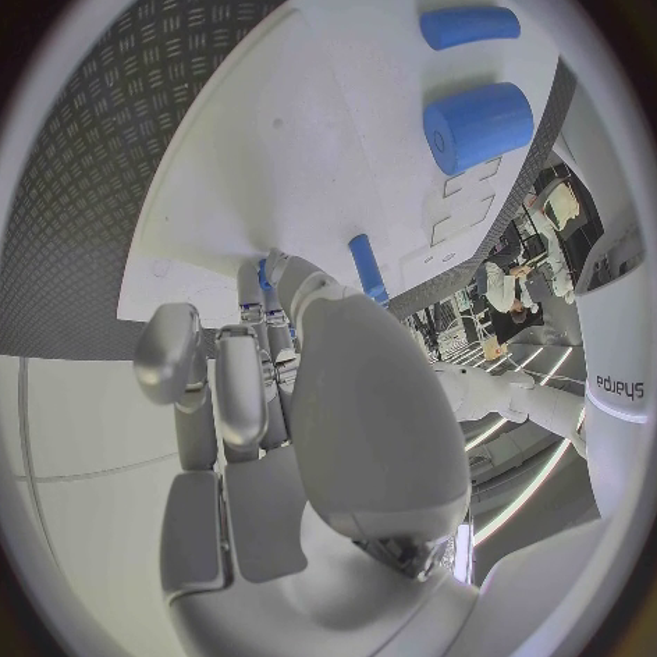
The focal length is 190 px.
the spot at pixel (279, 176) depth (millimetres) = 86
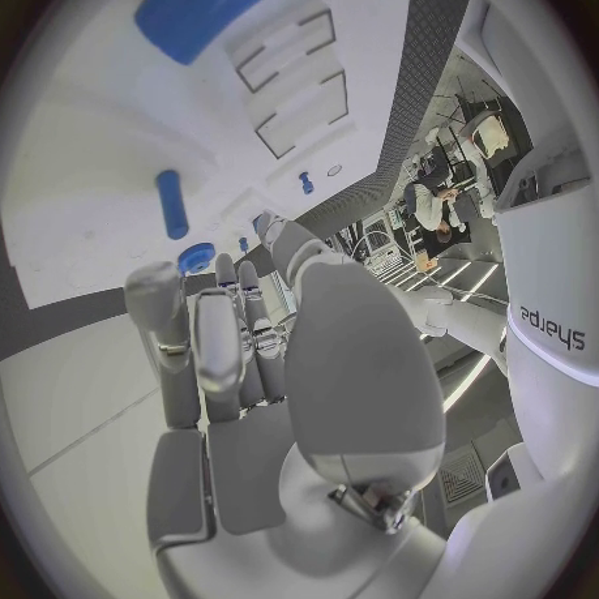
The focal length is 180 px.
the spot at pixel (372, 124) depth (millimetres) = 151
